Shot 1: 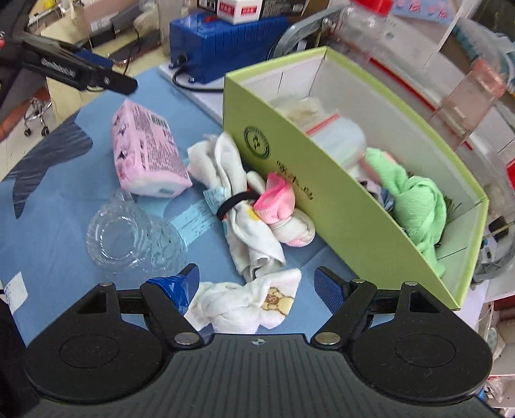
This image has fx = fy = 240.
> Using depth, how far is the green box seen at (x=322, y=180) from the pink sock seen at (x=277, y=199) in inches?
1.7
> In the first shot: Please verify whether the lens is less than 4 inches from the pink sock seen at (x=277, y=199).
no
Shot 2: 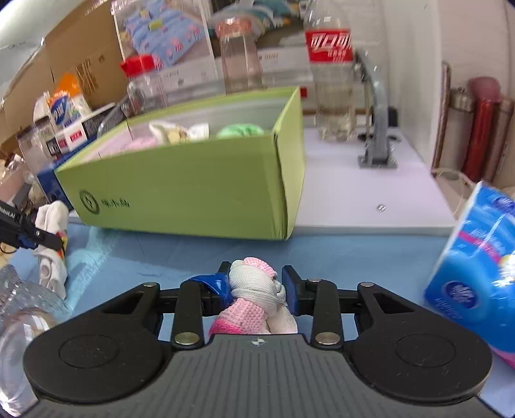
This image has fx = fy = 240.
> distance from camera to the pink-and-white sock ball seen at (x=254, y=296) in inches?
4.1
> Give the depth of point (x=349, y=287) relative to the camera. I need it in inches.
6.2
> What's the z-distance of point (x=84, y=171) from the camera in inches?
7.5
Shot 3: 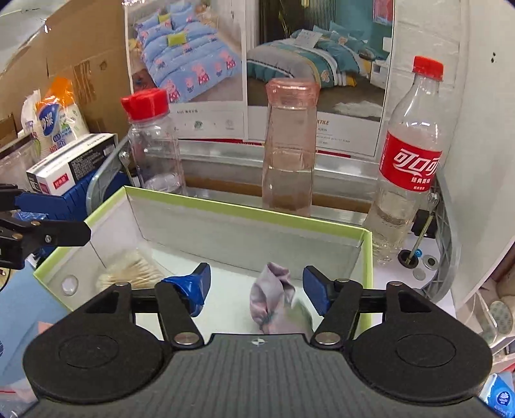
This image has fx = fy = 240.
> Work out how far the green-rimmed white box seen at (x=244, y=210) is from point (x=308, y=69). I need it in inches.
8.2
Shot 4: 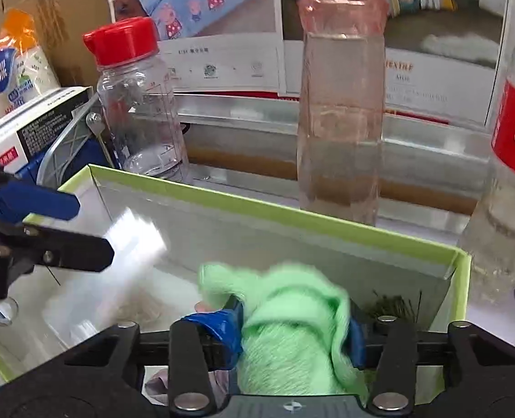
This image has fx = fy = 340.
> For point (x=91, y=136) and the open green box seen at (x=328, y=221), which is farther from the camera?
point (x=91, y=136)
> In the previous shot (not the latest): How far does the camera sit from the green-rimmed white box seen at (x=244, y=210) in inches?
8.7
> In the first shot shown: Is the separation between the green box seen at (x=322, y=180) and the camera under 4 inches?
no
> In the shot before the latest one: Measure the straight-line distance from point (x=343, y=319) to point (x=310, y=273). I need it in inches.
2.3
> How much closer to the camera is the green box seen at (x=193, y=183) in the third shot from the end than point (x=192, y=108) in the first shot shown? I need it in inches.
5.3
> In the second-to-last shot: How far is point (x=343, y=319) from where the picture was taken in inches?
2.6
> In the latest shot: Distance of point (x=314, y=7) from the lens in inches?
6.3
